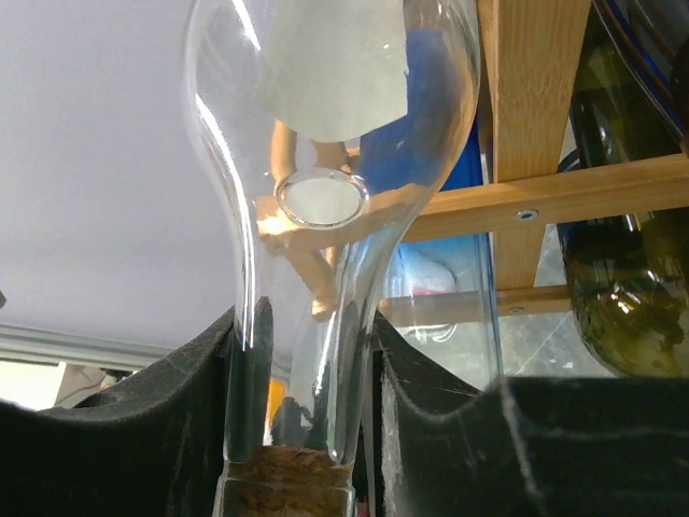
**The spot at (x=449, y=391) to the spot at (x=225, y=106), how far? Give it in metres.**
0.080m

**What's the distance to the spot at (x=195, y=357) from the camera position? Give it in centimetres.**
9.5cm

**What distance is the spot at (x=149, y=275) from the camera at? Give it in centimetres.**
65.5cm

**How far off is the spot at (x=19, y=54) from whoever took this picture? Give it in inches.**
17.4in

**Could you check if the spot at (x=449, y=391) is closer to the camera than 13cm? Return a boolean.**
True

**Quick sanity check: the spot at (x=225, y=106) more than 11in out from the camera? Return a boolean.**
False

